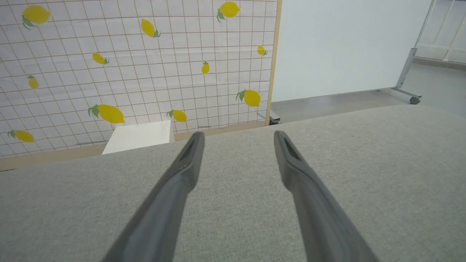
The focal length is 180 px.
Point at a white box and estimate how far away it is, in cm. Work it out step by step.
Position in the image: (140, 136)
Opposite edges: (109, 140), (172, 129)
Size in pixels = √((172 − 109)² + (140 − 129)²) = 64 px
True size ≈ 22.7 cm
Depth = focal length × true size ÷ size in pixels = 180 × 22.7 ÷ 64 = 63.8 cm
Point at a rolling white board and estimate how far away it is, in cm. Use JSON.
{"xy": [346, 47], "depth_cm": 103.1}
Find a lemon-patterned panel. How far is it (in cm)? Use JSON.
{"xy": [127, 66], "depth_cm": 62.1}
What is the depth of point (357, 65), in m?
1.12
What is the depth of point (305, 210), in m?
0.07
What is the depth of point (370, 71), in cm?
117.5
